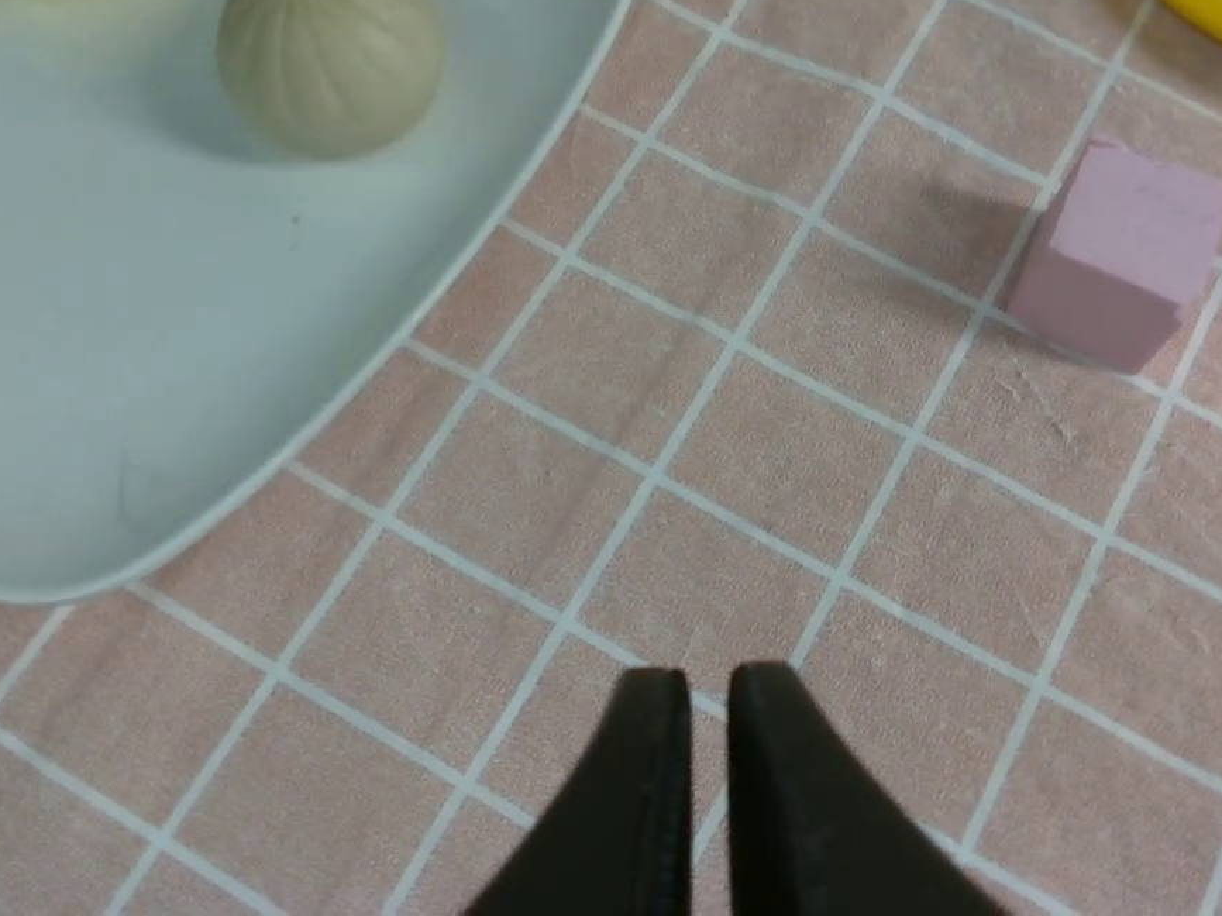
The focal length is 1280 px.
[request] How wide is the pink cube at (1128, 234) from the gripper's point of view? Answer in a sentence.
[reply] It's about 0.037 m across.
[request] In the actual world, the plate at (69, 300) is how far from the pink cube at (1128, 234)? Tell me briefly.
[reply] Around 0.247 m.
